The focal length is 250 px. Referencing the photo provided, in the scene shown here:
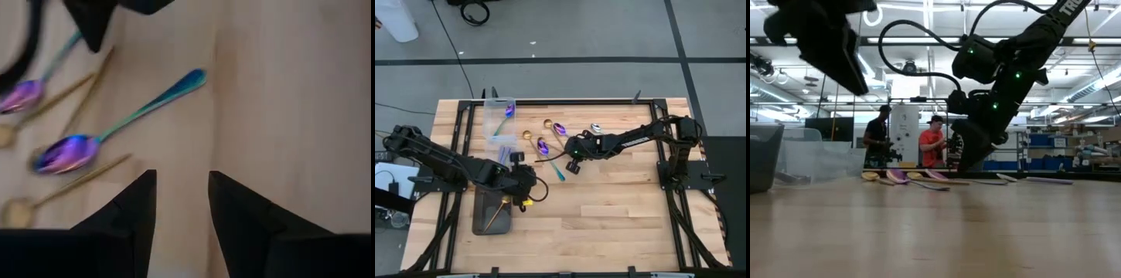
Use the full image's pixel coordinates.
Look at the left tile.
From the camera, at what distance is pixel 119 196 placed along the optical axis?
77 mm

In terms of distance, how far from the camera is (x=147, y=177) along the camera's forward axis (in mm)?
97

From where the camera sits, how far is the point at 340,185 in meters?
0.211

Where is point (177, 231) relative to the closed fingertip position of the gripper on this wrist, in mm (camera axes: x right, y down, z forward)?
(-9, 67, 126)

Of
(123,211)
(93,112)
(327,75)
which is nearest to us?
(123,211)

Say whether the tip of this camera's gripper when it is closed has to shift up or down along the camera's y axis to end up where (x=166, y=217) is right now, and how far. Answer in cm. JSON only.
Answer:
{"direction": "down", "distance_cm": 5.7}

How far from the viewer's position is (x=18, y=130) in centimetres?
31.3

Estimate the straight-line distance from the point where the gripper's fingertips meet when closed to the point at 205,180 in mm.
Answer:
132

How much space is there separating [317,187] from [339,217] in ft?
0.087

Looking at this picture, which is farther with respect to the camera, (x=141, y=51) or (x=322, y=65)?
(x=141, y=51)

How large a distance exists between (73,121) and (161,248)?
7.03 inches

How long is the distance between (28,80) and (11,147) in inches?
3.77

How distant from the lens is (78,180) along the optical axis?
10.78 inches

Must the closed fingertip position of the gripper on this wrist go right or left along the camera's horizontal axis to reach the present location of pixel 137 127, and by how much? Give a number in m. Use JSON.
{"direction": "left", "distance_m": 0.053}

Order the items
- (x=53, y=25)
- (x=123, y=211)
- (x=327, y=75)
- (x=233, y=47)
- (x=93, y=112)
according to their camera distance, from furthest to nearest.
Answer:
(x=53, y=25), (x=93, y=112), (x=233, y=47), (x=327, y=75), (x=123, y=211)

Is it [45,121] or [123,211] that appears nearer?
[123,211]

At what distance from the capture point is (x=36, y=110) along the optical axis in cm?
31.3

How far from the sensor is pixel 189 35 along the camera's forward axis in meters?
0.277

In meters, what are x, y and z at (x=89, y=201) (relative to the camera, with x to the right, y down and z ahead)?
(-0.106, 0.068, 0.265)

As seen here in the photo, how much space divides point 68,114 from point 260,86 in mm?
223

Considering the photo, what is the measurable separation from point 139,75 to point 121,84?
0.025 meters

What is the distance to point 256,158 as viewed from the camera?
0.232 meters

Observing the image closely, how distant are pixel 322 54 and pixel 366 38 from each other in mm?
36

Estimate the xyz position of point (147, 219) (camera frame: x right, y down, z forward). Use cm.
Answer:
(-1.2, 2.6, 7.8)

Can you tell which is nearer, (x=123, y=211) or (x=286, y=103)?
(x=123, y=211)

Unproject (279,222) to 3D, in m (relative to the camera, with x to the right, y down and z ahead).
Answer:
(0.024, 0.021, 0.065)

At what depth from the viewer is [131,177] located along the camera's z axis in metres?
0.259
